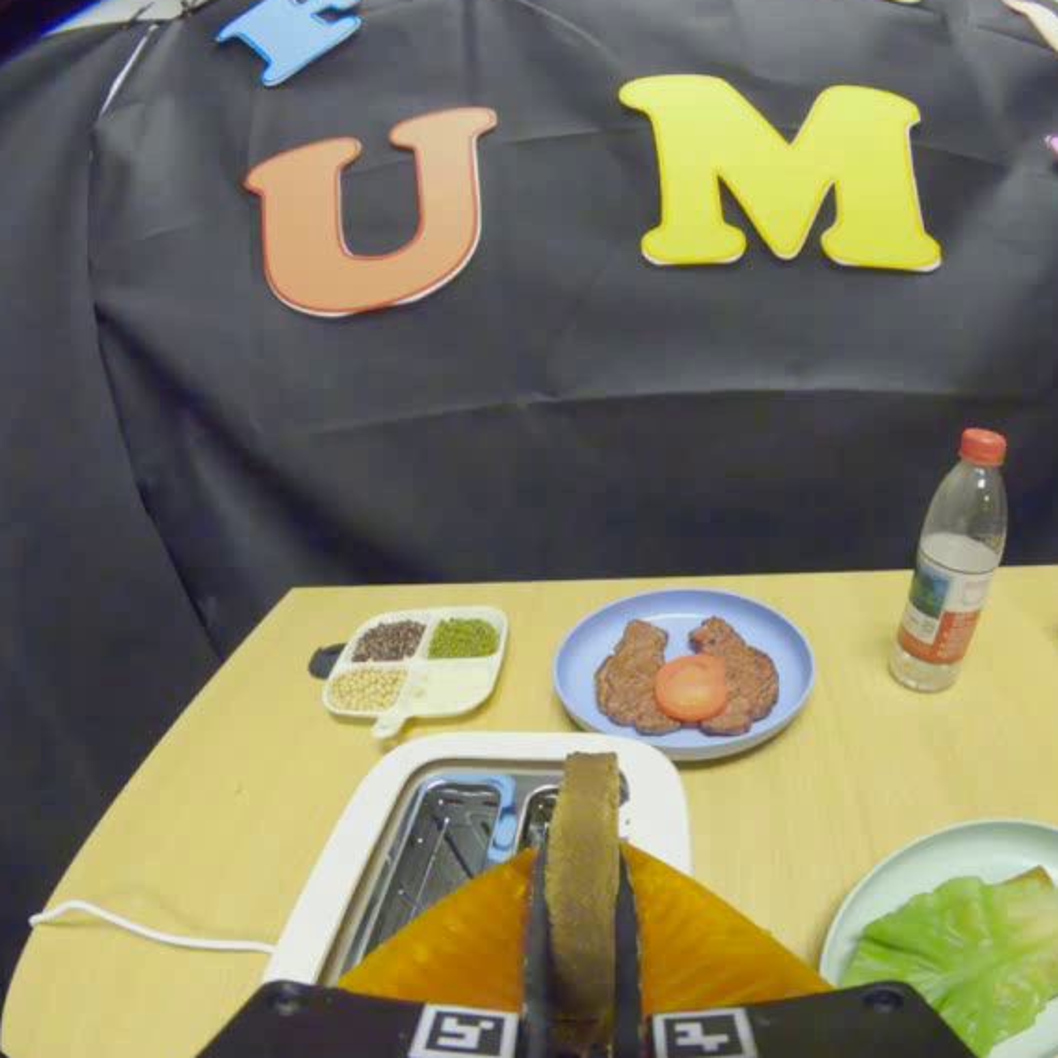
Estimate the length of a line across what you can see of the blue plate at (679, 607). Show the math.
Physical span ≈ 20.9 cm
Edges: (555, 674), (813, 674)
Span in pixels = 813 - 555 = 258 px
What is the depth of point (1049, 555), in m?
0.699
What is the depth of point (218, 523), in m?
0.722
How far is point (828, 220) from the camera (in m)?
0.512
